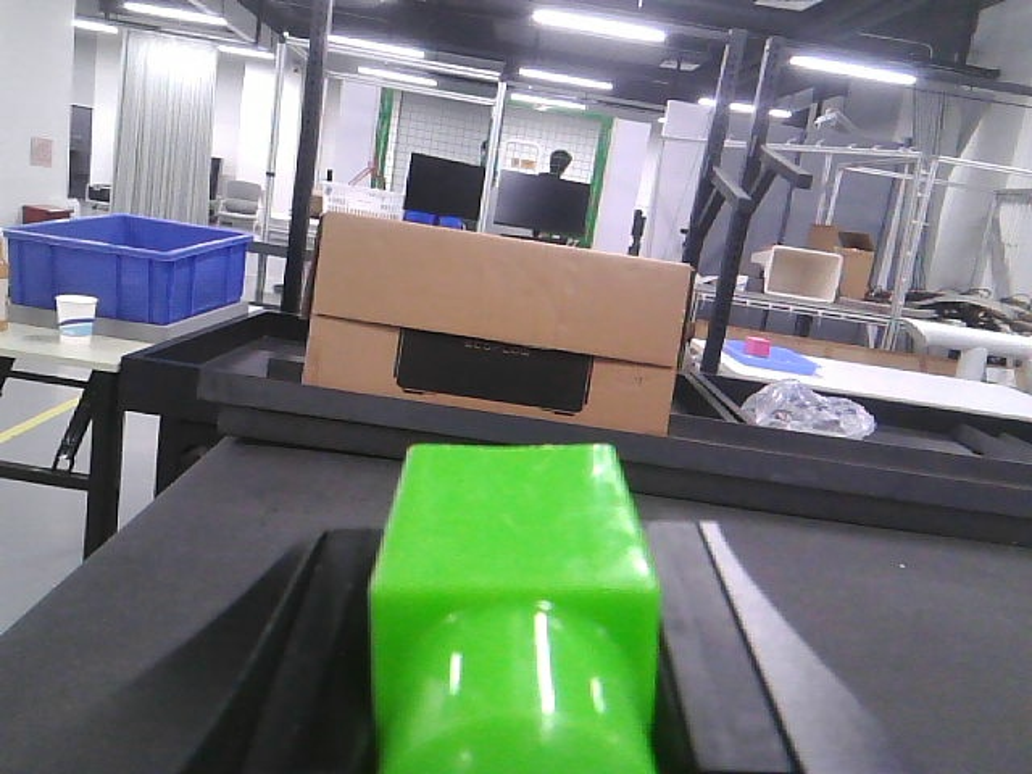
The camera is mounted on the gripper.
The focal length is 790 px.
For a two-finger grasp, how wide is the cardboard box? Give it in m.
0.211 metres
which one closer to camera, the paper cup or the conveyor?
the conveyor
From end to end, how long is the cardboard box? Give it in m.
0.455 metres
